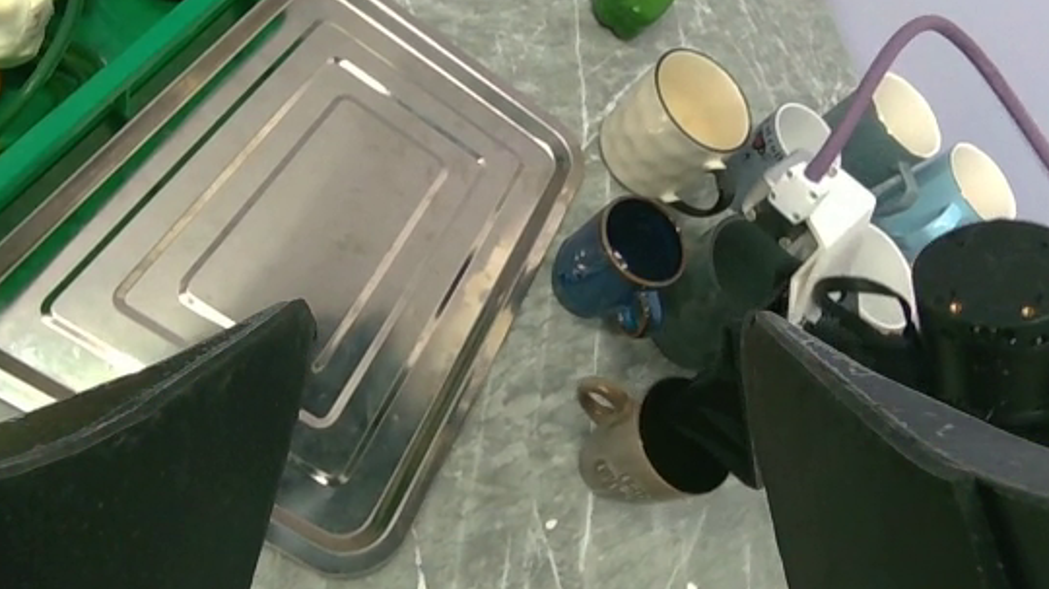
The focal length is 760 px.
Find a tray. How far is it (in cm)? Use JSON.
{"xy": [338, 164], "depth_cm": 48.8}
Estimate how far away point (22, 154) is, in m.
0.343
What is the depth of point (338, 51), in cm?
52.4
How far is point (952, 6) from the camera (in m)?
0.807
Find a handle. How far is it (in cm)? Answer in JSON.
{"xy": [603, 401], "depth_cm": 47.6}
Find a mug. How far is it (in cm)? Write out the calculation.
Pixel: (671, 131)
Edge pixels: (619, 103), (733, 151)
Size in pixels = sqrt((733 - 619)**2 + (151 - 103)**2) = 124 px
Physical size ~ 9.3 cm
Depth = focal length * physical size / size in pixels = 760 * 9.3 / 124 = 57.0 cm
